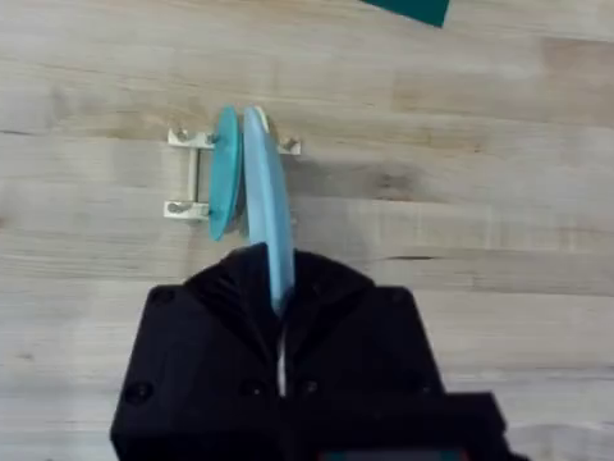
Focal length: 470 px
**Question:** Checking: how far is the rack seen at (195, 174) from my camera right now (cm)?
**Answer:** The rack seen at (195, 174) sits about 44.2 cm away.

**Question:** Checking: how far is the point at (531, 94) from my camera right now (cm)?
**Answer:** The point at (531, 94) sits about 51.0 cm away.

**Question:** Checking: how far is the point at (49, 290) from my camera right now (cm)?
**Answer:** The point at (49, 290) sits about 42.8 cm away.

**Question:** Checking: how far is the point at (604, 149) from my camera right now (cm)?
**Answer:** The point at (604, 149) sits about 52.8 cm away.

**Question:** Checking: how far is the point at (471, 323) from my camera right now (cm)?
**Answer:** The point at (471, 323) sits about 50.7 cm away.

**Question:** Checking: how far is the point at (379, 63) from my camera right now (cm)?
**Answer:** The point at (379, 63) sits about 47.9 cm away.

